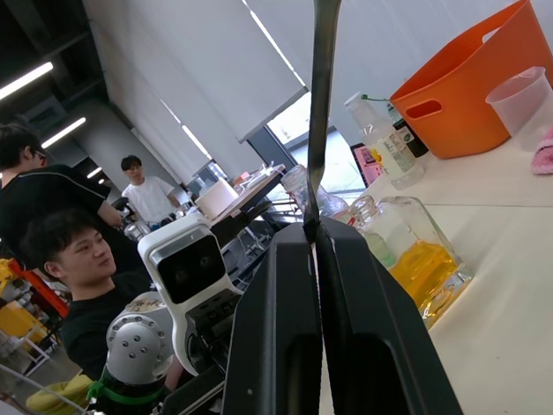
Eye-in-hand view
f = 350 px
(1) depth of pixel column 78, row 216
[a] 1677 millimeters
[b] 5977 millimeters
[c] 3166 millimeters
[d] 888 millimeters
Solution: d
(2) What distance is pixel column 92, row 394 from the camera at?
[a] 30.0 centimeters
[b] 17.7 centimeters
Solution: a
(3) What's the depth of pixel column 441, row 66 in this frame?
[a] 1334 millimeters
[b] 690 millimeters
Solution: b
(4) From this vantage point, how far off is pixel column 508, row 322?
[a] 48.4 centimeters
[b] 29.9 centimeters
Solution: b
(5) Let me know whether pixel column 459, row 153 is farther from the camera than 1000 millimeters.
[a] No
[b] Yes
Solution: a
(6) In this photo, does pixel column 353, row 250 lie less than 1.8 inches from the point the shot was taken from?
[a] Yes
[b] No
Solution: b
